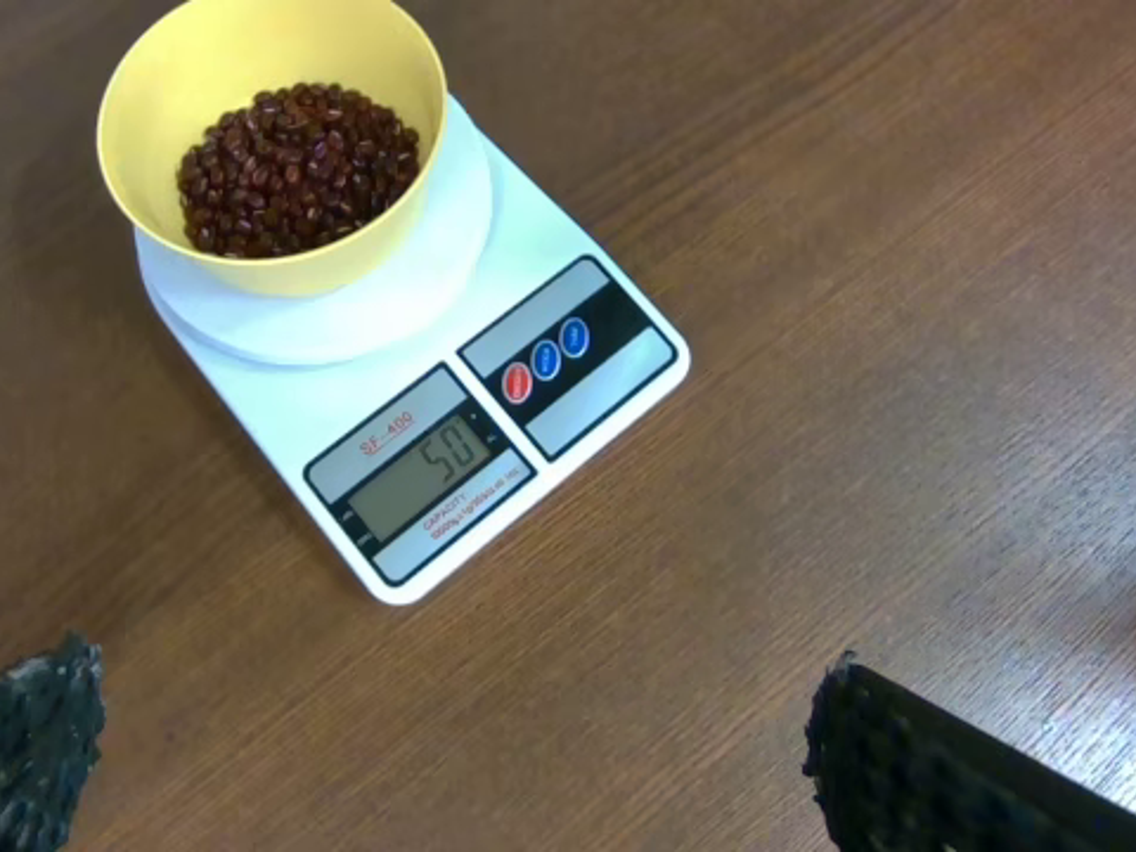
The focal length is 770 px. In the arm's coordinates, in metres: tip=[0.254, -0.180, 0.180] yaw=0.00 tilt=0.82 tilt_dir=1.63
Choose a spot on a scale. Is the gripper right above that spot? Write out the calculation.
Scale: at (427, 389)
Where the gripper would land: (498, 711)
Error right in the image ~ -0.026 m
Error up in the image ~ 0.114 m
Image right, in the arm's axes = (cos(yaw), sin(yaw)) = (cos(0.00), sin(0.00)) = (1.000, 0.000)
Image up, in the arm's axes = (-sin(yaw), cos(yaw)) = (0.000, 1.000)
Move = error right * image right + error up * image up = -0.026 * (1.000, 0.000) + 0.114 * (0.000, 1.000) = (-0.026, 0.114) m
Target = tip + move = (0.254, -0.180) + (-0.026, 0.114) = (0.228, -0.066) m
Distance to move = sqrt((-0.026)**2 + 0.114**2) = 0.117 m
Lined up (within 0.02 m)? 0.117 >= 0.02, so no
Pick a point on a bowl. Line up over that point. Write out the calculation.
Bowl: at (233, 48)
Where the gripper would land: (498, 711)
Error right in the image ~ -0.098 m
Error up in the image ~ 0.235 m
Image right, in the arm's axes = (cos(yaw), sin(yaw)) = (cos(0.00), sin(0.00)) = (1.000, 0.000)
Image up, in the arm's axes = (-sin(yaw), cos(yaw)) = (0.000, 1.000)
Move = error right * image right + error up * image up = -0.098 * (1.000, 0.000) + 0.235 * (0.000, 1.000) = (-0.098, 0.235) m
Target = tip + move = (0.254, -0.180) + (-0.098, 0.235) = (0.156, 0.055) m
Distance to move = sqrt((-0.098)**2 + 0.235**2) = 0.255 m
Lined up to begin with (within 0.02 m)? 0.255 >= 0.02, so no
